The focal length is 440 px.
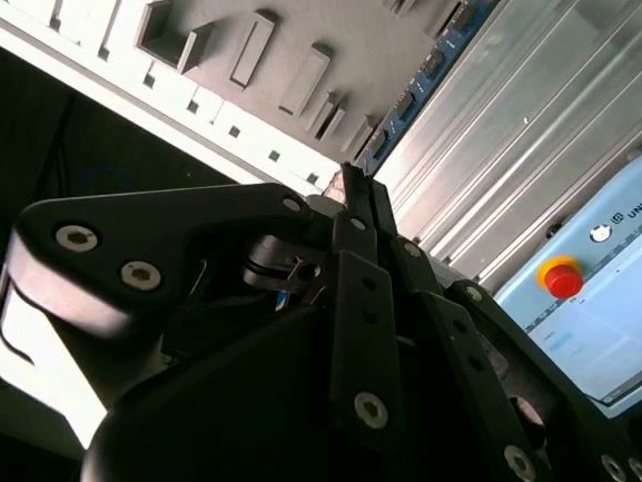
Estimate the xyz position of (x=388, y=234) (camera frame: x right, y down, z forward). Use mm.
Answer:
(21, -2, 134)

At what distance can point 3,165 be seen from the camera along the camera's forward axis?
4.222ft

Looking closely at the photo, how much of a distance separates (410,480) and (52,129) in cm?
140.8

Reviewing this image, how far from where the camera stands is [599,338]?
437 mm

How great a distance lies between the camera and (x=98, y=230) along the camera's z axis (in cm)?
7.8

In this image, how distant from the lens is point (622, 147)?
1.190 feet

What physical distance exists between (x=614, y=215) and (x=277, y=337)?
0.376 m

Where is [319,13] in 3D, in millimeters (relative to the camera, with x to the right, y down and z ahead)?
(-1, -167, 318)

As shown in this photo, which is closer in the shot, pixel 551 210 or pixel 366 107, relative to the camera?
pixel 366 107

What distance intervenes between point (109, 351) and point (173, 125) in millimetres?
345

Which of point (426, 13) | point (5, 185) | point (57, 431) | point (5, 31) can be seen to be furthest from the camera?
point (57, 431)

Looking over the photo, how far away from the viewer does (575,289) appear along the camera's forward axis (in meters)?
0.375

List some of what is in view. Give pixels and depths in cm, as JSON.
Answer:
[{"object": "pale blue teach pendant", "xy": [629, 288], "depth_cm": 40.5}, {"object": "grey fixture", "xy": [339, 11], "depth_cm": 31.6}, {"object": "red button", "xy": [562, 278], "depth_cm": 37.1}, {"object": "slatted metal bench", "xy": [551, 99], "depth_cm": 34.6}]

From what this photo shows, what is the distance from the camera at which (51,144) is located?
1.227 metres

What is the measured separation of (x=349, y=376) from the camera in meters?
0.072

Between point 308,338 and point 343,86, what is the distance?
299 millimetres

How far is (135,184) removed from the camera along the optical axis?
4.244ft

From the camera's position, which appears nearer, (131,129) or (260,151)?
(260,151)
